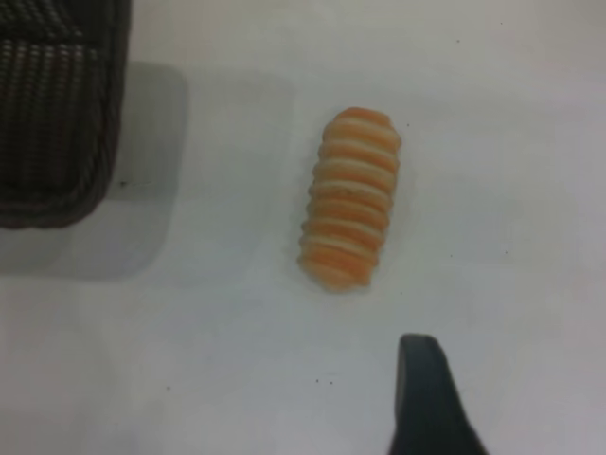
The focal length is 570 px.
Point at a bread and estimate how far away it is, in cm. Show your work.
Location: (349, 210)
Edges: (333, 290), (367, 109)
Span in pixels = √((367 - 333)² + (290 - 109)²) = 184 px
Actual span ≈ 14.5 cm
Depth = focal length × actual span / span in pixels = 570 × 14.5 / 184 = 44.9 cm
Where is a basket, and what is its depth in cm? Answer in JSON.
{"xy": [57, 104], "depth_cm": 48.4}
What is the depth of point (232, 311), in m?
0.435
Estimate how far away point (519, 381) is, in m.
0.403
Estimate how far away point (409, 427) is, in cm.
9.0
